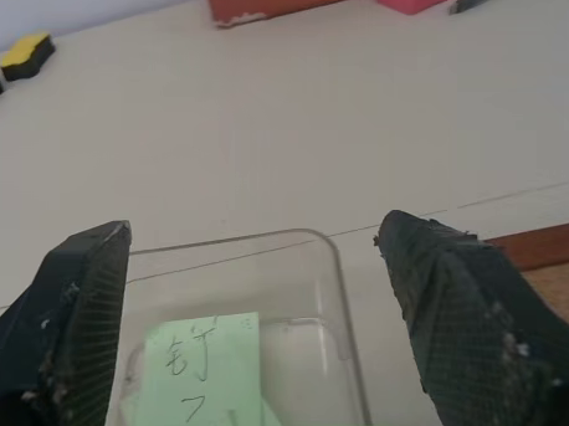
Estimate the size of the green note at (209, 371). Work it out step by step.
Real size ≈ 5.2 cm
Endpoints: (144, 372), (258, 371)
Apparent size = sqrt((258 - 144)^2 + (372 - 371)^2) = 114 px
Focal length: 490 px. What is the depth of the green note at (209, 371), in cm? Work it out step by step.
Depth = focal length * real size / apparent size = 490 * 5.2 / 114 = 22.4 cm
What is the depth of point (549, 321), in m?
0.061
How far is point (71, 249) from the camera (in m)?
0.079
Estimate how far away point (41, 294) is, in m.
0.070
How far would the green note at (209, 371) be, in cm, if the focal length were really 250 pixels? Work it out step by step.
Depth = focal length * real size / apparent size = 250 * 5.2 / 114 = 11.4 cm
